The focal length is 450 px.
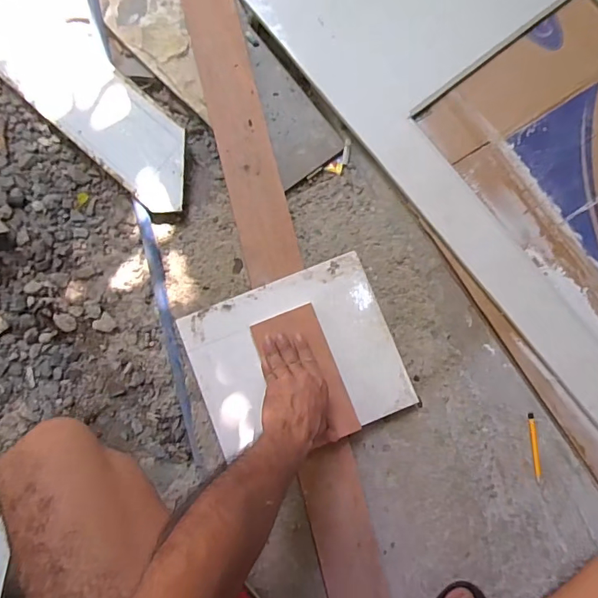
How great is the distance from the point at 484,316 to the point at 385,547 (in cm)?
38.6

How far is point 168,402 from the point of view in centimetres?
73.1

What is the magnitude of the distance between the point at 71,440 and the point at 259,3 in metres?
0.730

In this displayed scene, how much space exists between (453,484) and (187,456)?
41.7 cm

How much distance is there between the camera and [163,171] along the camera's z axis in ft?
2.406

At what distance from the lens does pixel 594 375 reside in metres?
0.691

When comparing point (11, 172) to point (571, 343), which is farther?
point (11, 172)

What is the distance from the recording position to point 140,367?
74.1cm

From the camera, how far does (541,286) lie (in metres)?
0.714

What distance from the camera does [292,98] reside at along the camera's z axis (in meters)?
0.777

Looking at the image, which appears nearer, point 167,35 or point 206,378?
point 206,378

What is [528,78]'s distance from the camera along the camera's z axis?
0.758m

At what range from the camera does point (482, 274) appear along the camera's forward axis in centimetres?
72.2

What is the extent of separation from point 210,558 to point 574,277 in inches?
26.74

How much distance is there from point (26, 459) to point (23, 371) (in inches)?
13.68

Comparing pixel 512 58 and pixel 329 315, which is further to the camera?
pixel 512 58

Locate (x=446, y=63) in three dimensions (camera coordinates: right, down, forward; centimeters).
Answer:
(24.3, -38.5, 74.2)

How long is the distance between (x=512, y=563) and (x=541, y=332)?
35.0 cm

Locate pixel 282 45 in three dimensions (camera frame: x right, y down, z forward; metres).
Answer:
(-0.028, -0.430, 0.769)

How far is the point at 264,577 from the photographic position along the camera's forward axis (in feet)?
2.221

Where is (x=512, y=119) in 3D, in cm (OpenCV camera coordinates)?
(35.3, -29.7, 74.7)
